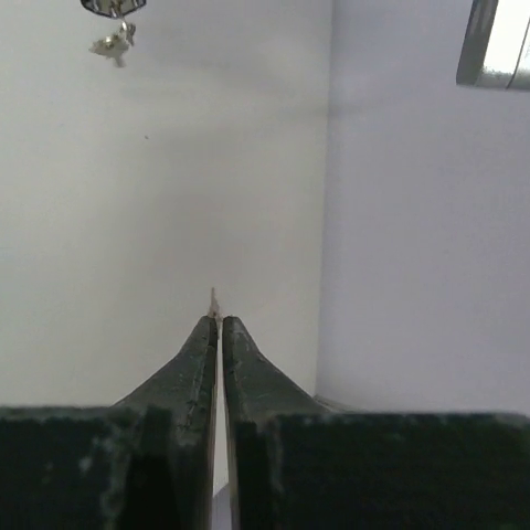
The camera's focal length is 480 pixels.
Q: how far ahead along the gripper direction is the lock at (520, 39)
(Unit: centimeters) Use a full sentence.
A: Depth-wise, along the approach, the lock at (520, 39) lies in front of the fingers by 5.8 centimeters.
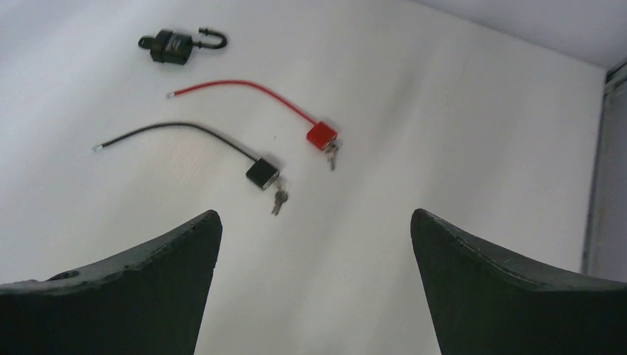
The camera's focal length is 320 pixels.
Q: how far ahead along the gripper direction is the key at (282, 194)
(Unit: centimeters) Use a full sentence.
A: Depth-wise, along the approach, the key at (282, 194) lies in front of the fingers by 17.3 centimeters.
